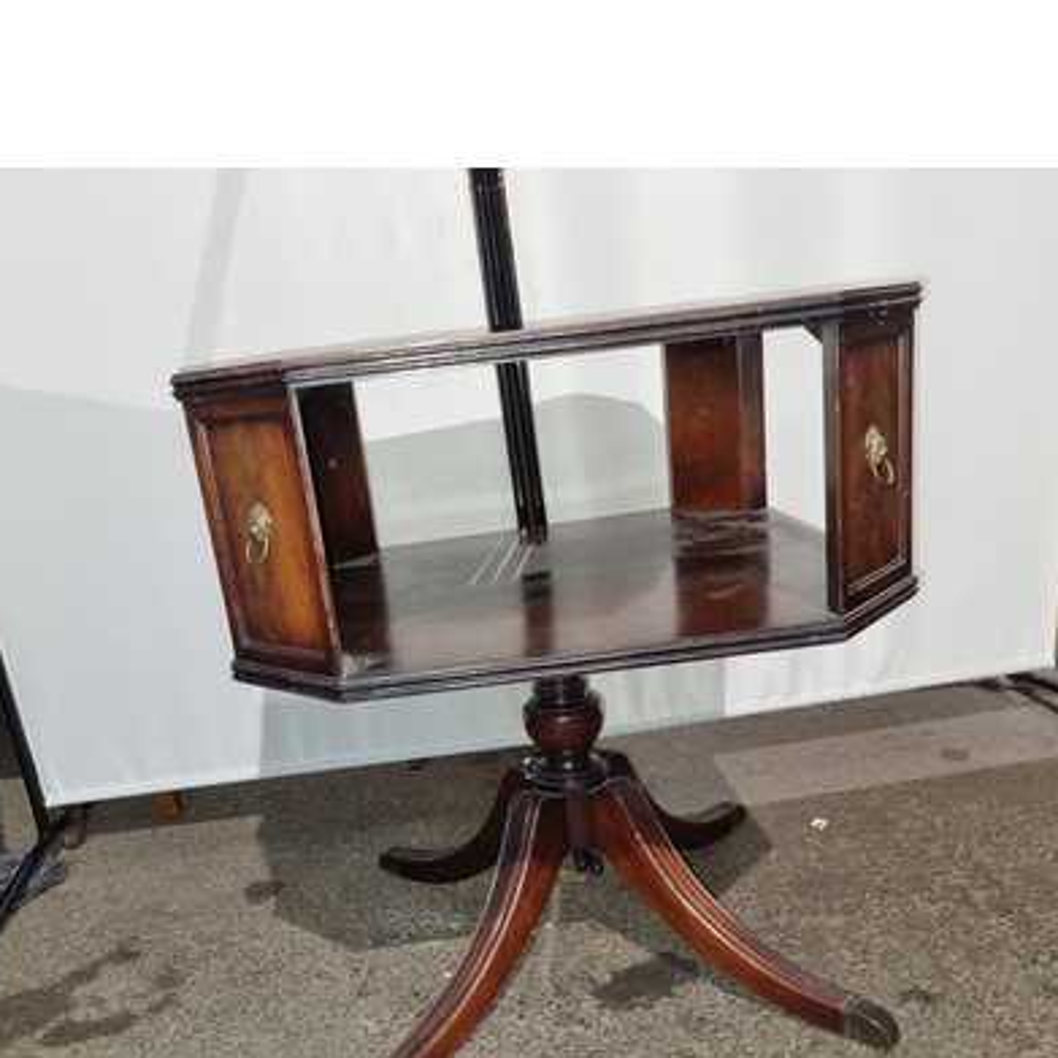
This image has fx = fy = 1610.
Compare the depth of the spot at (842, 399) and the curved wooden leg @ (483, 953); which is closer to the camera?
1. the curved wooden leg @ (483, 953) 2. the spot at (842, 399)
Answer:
2
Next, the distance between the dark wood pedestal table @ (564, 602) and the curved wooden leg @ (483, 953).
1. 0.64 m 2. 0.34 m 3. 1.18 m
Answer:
2
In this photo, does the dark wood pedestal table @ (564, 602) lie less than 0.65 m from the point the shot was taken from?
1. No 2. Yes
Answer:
1
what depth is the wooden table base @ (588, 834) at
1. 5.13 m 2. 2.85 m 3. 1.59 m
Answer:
3
